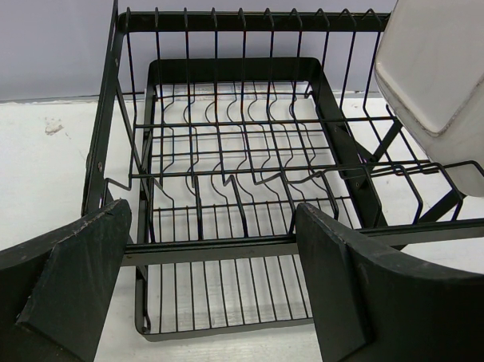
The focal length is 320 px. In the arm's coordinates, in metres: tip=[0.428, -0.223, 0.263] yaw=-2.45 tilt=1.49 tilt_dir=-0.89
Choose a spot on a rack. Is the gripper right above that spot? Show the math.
Rack: at (250, 138)
Spot straight below the gripper: (196, 313)
Error right in the picture ≈ 0.070 m
Error up in the picture ≈ 0.252 m
Picture right, in the arm's axes = (cos(yaw), sin(yaw)) = (cos(-2.45), sin(-2.45)) = (-0.770, -0.638)
Picture up, in the arm's axes = (-sin(yaw), cos(yaw)) = (0.638, -0.770)
Move = error right * picture right + error up * picture up = 0.070 * (-0.770, -0.638) + 0.252 * (0.638, -0.770) = (0.107, -0.239) m
Target = tip + move = (0.428, -0.223) + (0.107, -0.239) = (0.535, -0.462) m
Distance to move = sqrt(0.107^2 + (-0.239)^2) = 0.262 m
Lined up (within 0.02 m)? 0.262 >= 0.02, so no
